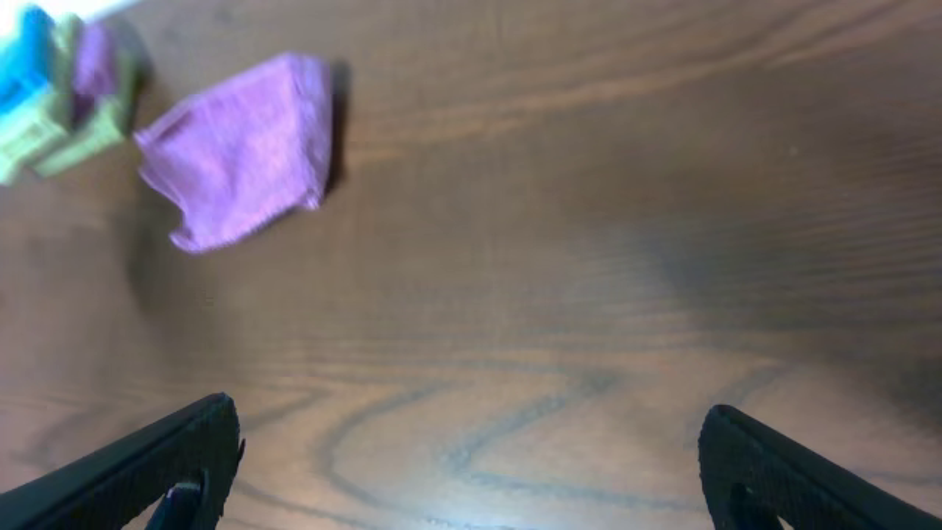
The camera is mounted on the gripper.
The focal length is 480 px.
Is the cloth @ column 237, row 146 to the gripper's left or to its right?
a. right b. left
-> b. left
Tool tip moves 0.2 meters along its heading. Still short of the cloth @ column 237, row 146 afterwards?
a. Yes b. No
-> a. Yes
